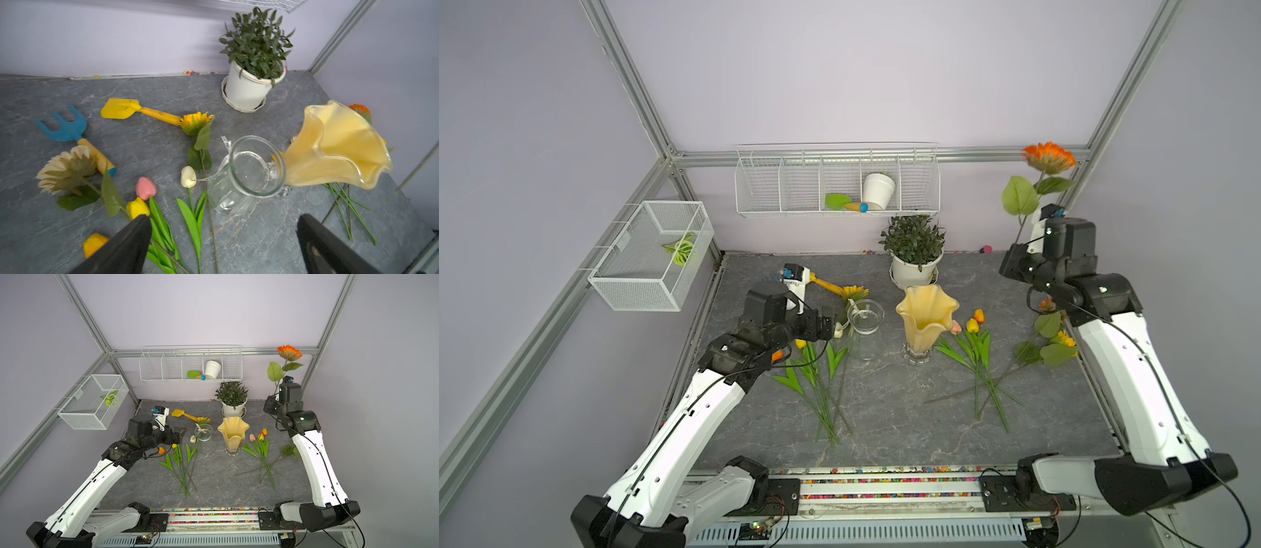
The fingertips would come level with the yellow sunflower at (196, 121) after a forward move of 30 centimeters.
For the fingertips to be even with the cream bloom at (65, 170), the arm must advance 15 centimeters.
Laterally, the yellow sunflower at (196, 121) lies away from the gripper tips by 6 centimeters left.
